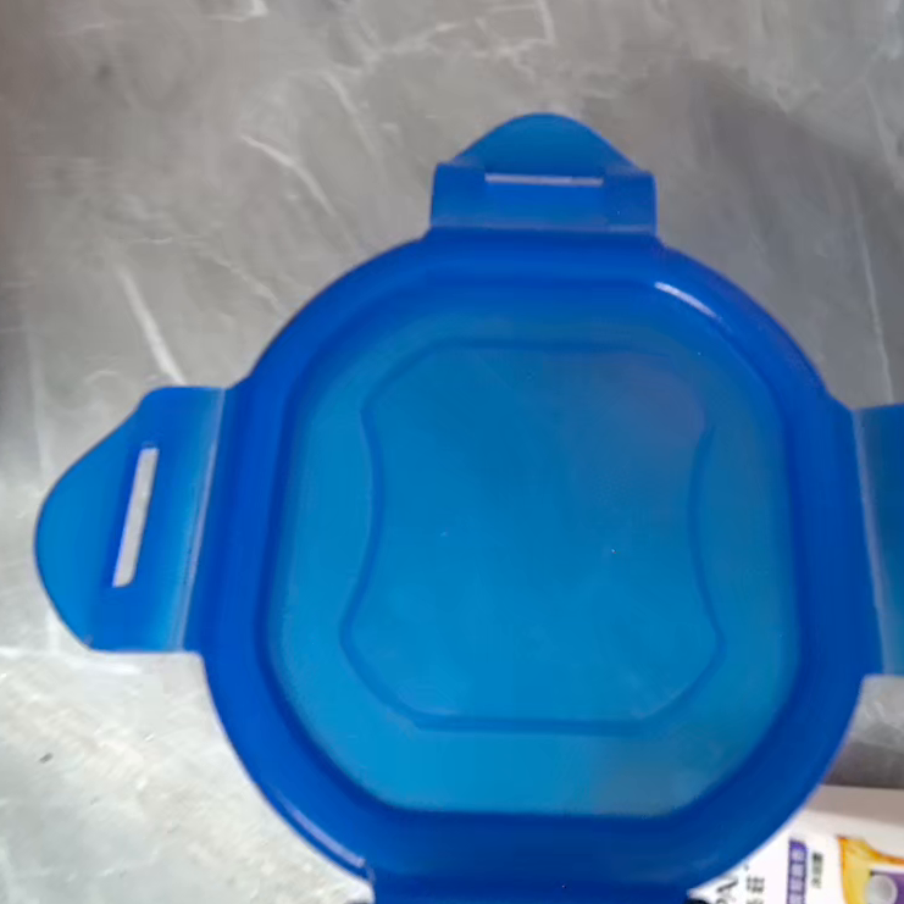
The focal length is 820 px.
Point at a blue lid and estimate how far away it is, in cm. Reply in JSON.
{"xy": [532, 550], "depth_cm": 10.0}
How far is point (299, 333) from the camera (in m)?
0.108
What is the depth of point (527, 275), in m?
0.111
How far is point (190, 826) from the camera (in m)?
0.200
